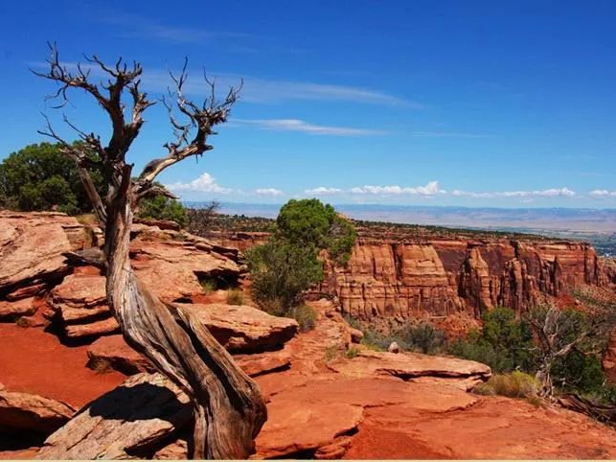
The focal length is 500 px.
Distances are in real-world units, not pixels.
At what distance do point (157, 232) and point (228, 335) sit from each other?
1036 cm

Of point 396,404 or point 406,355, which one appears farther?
point 406,355

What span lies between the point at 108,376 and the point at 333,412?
608cm

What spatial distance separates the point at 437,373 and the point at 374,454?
18.8ft

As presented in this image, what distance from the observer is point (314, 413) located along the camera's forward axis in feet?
32.0

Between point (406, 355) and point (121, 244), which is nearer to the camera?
point (121, 244)

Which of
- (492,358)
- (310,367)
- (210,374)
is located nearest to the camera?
(210,374)

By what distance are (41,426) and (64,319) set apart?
4.79 m

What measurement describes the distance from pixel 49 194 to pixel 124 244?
23415mm

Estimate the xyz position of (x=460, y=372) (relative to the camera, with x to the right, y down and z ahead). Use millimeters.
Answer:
(4330, 4019, 14171)

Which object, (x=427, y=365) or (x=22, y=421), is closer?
(x=22, y=421)

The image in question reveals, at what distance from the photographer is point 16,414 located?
10065mm

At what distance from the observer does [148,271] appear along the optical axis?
16901mm

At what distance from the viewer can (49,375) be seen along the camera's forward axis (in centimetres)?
1257

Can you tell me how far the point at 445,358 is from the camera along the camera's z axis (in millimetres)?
15241

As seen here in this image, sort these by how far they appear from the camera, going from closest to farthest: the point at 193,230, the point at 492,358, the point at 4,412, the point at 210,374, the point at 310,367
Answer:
the point at 210,374 < the point at 4,412 < the point at 310,367 < the point at 492,358 < the point at 193,230

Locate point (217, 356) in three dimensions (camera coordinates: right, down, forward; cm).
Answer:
(-157, 219, 872)

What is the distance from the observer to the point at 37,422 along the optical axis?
10.0 meters

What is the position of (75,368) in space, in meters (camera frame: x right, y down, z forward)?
(-6.07, 3.58, 13.01)

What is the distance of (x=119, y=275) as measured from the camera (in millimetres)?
8600

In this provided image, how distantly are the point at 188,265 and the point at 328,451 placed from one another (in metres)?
10.9

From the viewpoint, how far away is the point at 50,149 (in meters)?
29.1

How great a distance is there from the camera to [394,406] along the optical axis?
35.9ft
